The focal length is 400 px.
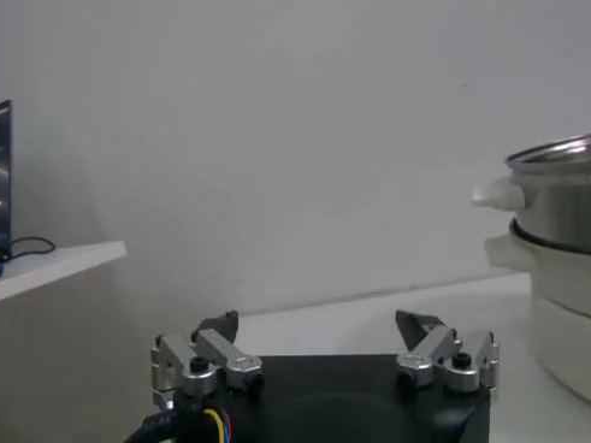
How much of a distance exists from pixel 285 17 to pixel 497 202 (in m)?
0.469

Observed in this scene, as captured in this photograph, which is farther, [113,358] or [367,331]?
[113,358]

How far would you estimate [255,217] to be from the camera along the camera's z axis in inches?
28.59

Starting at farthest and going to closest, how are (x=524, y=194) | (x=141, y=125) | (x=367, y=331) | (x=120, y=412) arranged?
(x=120, y=412)
(x=141, y=125)
(x=367, y=331)
(x=524, y=194)

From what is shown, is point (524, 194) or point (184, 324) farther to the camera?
point (184, 324)

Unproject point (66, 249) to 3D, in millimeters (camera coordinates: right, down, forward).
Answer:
(-326, 40, 561)

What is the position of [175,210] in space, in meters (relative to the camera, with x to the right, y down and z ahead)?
(-0.226, -0.021, 0.745)

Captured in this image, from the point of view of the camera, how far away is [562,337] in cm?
34.6

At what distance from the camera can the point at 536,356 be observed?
1.356 ft

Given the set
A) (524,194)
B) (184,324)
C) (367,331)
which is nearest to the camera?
(524,194)

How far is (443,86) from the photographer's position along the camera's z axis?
0.639m

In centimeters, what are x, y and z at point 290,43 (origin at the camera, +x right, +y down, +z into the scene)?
(-0.8, -29.3, 66.0)

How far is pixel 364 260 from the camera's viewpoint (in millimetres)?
712

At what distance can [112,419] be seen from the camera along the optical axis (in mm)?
863

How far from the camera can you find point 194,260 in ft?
2.492

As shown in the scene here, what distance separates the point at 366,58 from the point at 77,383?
2.897 ft

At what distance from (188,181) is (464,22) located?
52.7 centimetres

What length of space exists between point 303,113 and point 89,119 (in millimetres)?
401

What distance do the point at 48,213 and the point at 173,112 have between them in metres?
0.336

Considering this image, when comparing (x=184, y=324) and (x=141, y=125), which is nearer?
(x=141, y=125)

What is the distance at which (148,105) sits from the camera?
71.4 centimetres

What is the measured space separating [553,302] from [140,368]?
76.9cm

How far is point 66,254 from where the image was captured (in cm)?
49.4
